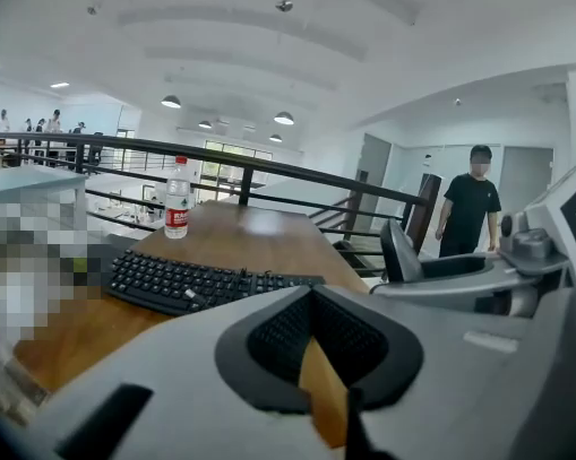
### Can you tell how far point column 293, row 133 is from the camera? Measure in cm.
569.4

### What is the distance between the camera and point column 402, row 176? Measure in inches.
144.2

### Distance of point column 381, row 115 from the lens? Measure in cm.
201.4

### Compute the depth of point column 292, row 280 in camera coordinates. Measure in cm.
34.8

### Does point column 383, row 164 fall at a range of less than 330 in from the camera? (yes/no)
Yes.

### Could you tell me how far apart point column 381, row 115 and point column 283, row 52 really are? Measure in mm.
2604

